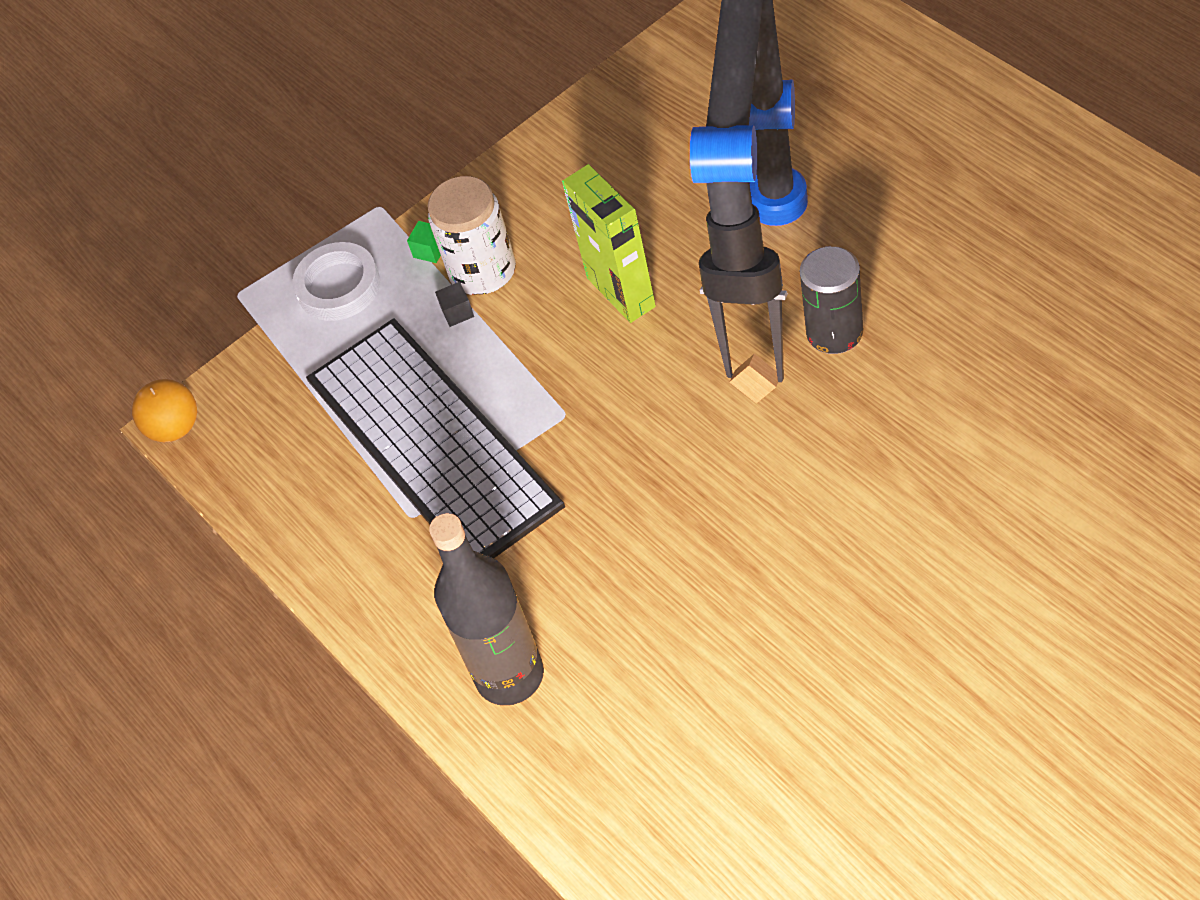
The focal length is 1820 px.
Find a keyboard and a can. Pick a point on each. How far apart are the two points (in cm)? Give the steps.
Keyboard: pixel (434, 440), depth ≈ 210.4 cm
Can: pixel (832, 299), depth ≈ 201.2 cm
Difference across the image ≈ 47.5 cm
Depth difference = 210.4 - 201.2 = 9.2 cm
Distance = √(difference across the image² + depth difference²) = √(47.5² + 9.2²) = 48.4 cm
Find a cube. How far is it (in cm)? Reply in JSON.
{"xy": [423, 243], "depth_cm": 224.9}
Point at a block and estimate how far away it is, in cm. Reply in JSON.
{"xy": [755, 378], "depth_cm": 197.5}
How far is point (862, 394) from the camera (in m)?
2.063
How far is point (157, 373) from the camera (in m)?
3.381
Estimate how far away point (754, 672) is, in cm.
189.2
